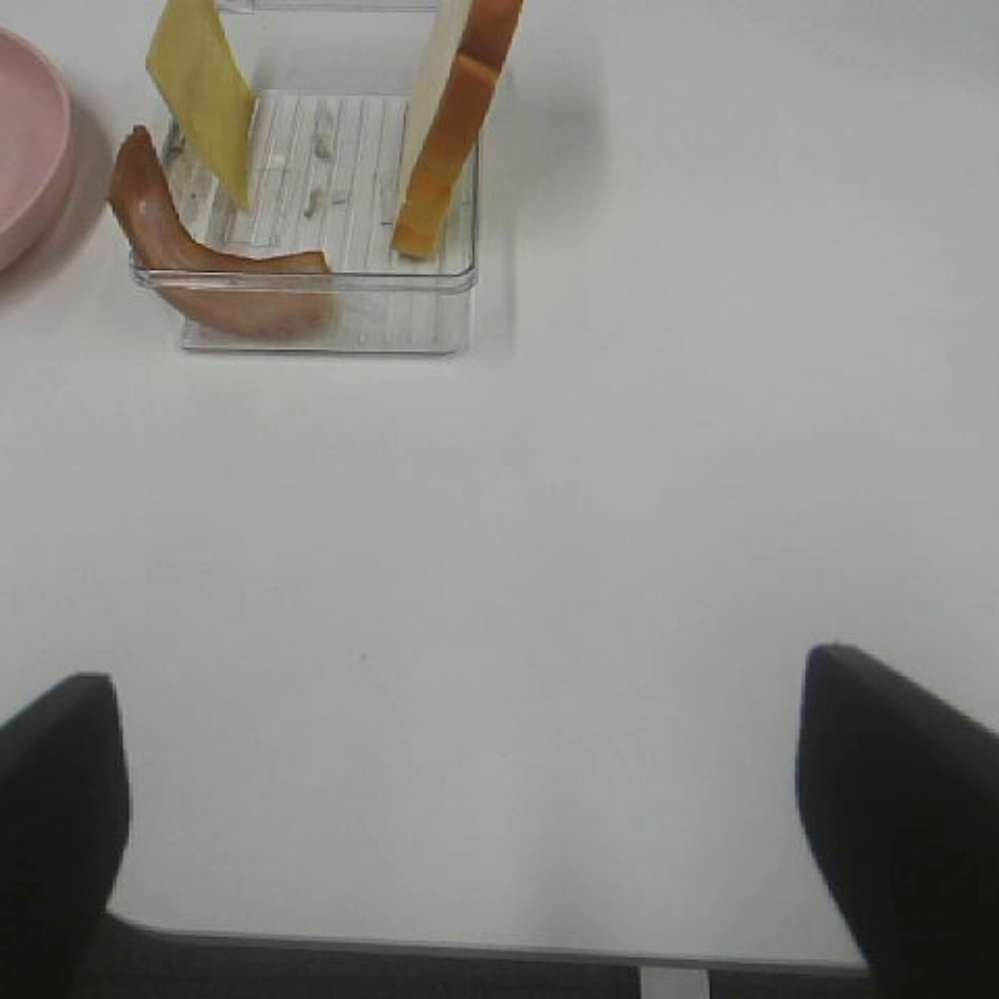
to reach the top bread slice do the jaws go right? Yes.
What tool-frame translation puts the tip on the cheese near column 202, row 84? Should be 9.9 centimeters to the left, 6.3 centimeters up and 39.2 centimeters forward.
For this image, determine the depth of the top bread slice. 38.0 centimeters or so.
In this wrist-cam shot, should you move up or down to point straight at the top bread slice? In the picture, up.
